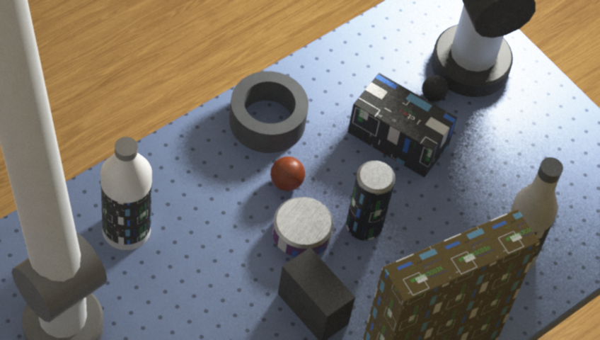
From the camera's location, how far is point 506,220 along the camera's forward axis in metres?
1.912

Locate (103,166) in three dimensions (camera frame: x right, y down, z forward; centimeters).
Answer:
(-26.0, -0.5, 204.2)

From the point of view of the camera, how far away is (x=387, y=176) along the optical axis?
209.6cm

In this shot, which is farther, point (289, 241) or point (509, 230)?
point (289, 241)

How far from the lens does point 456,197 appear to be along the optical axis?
2.248m

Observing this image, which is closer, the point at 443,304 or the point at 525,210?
the point at 443,304

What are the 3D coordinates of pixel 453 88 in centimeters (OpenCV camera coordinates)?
(23.4, -12.3, 234.3)

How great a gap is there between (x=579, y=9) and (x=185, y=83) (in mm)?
869

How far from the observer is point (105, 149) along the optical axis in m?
2.985

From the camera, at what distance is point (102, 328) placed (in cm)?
205.1

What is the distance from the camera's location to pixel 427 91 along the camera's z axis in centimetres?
231.5

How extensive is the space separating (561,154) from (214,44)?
104.1 centimetres

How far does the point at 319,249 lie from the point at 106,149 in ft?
3.058

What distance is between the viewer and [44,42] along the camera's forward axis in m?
3.114

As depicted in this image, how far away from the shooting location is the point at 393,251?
218.8 centimetres

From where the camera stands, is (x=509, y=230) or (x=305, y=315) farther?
(x=305, y=315)

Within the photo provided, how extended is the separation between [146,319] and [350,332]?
27.9cm
